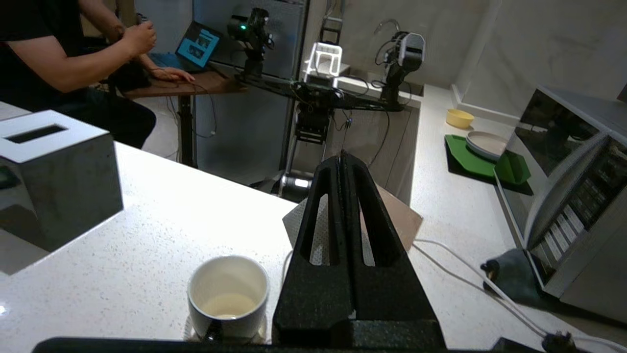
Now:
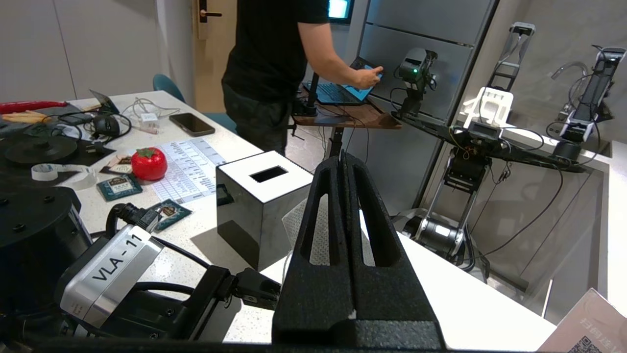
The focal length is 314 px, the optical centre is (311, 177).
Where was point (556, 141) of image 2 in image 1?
[379, 86]
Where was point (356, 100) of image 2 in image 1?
[197, 67]
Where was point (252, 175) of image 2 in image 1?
[8, 138]
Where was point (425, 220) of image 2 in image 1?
[284, 177]
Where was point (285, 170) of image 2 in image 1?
[64, 128]
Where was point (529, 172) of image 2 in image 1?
[366, 118]
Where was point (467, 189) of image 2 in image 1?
[318, 141]
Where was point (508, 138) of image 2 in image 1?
[342, 88]
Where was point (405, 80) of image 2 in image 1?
[237, 38]
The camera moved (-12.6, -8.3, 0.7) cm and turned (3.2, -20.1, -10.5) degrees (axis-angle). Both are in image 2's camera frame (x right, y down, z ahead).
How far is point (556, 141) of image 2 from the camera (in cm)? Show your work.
Same point in image 1: (379, 86)
Lens distortion: too large to triangulate
Depth ≈ 120.8 cm
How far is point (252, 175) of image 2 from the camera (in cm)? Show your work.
Same point in image 1: (8, 138)
Lens distortion: small
With the camera's turn undone = (8, 138) rotated by (-3.2, 20.1, 10.5) degrees = (180, 128)
Shift in x = 180 − 252 = -72 px
Pixels from centre = 180 − 311 = -131 px
Depth = (focal length × move right − pixels from centre × move ahead) ÷ shift = (314 × (-12.6) − (-131) × 0.7) ÷ (-72) = (-3956.4 − (-91.7)) ÷ (-72) = -3864.7 ÷ (-72) = 53.7 cm
